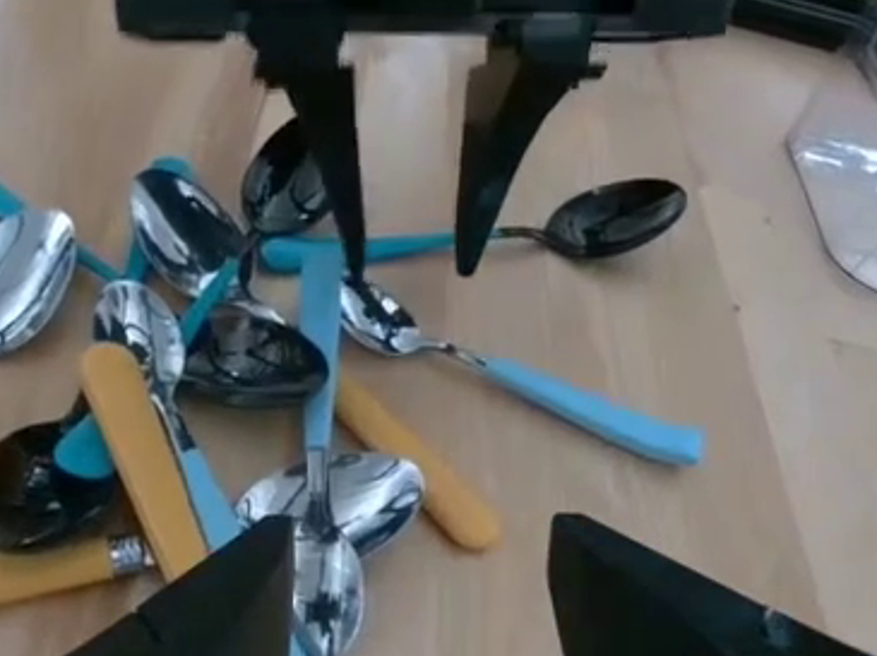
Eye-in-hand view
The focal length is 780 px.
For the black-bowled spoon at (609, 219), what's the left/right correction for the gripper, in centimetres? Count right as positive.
+10.9
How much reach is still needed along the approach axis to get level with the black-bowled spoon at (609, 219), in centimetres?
26.5
